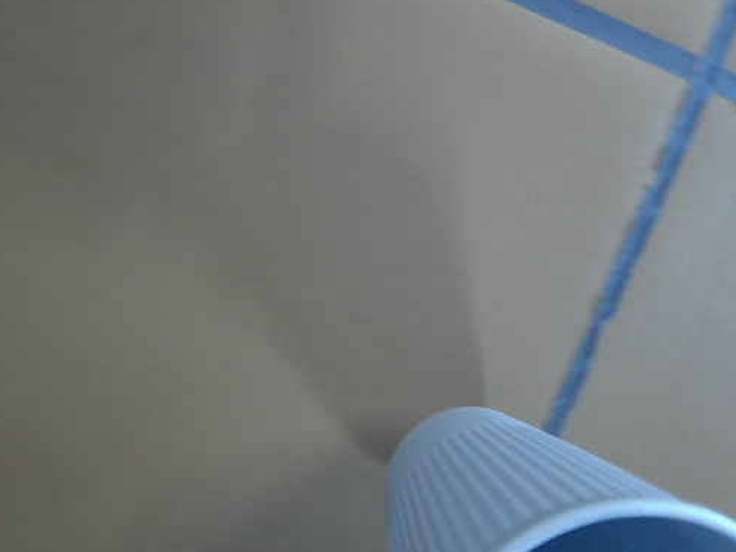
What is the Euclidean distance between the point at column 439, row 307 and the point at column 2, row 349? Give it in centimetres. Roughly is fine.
roughly 16 centimetres
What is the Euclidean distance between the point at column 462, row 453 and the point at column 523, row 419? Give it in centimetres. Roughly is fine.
roughly 6 centimetres
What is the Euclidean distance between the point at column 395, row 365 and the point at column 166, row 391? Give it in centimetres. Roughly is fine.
roughly 8 centimetres
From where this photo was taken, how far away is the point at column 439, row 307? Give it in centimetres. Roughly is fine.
roughly 26 centimetres
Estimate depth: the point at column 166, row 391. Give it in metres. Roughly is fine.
roughly 0.25 metres
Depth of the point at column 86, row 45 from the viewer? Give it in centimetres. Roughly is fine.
roughly 23 centimetres
